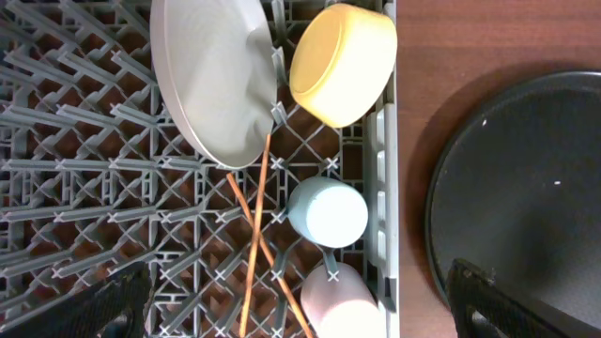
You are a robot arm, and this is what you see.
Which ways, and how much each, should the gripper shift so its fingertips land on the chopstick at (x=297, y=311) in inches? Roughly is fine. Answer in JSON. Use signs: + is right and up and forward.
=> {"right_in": 0, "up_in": -9, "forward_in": 7}
